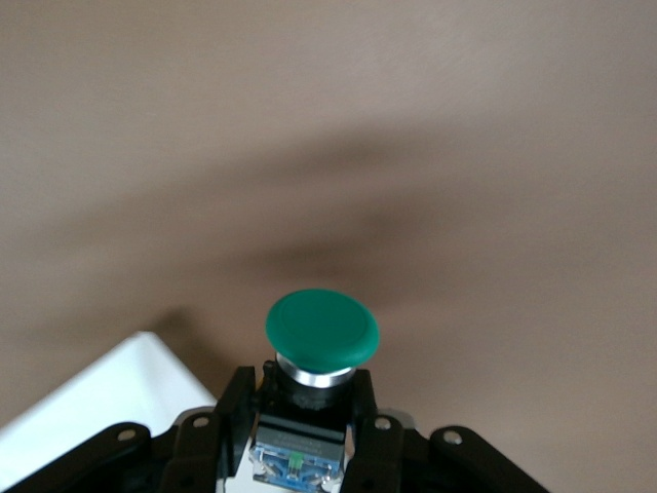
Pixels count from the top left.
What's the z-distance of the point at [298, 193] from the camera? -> 33.6 cm
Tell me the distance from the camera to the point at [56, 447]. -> 40.0 cm
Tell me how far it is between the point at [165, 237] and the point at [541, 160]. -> 32.5 cm
